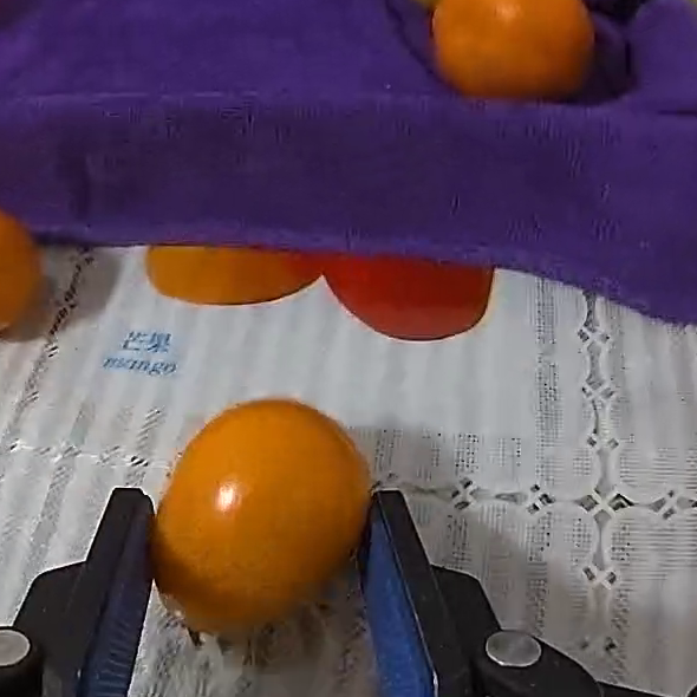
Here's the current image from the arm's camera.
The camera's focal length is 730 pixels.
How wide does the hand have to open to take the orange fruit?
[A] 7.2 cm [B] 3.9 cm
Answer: B
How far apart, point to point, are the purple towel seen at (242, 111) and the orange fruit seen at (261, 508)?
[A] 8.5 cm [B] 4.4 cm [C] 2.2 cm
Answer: A
